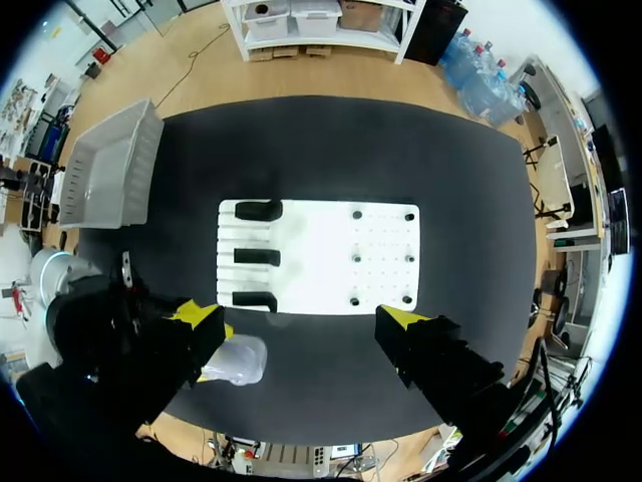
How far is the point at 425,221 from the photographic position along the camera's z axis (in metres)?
0.291

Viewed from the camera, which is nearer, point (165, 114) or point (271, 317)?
point (271, 317)

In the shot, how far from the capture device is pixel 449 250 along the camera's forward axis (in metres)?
0.287

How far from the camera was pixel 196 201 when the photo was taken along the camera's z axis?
305mm

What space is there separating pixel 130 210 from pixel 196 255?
0.144 meters

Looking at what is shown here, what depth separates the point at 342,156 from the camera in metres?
0.302

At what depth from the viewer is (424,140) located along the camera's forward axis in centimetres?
30.0

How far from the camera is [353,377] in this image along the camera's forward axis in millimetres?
279

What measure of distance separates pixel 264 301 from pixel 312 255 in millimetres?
89

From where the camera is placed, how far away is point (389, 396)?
10.76 inches

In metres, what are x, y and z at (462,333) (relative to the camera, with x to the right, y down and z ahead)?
(0.280, 0.180, 0.275)

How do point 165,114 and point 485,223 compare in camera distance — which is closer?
point 485,223

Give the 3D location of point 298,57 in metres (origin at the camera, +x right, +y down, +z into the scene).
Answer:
(-0.068, -1.282, 1.145)

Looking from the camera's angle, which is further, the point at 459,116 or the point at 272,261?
the point at 459,116

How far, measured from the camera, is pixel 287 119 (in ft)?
1.015

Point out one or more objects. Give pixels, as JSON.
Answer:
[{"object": "case", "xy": [238, 359]}]

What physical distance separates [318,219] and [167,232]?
25.3 cm

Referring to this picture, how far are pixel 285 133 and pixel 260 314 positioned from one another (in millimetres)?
281
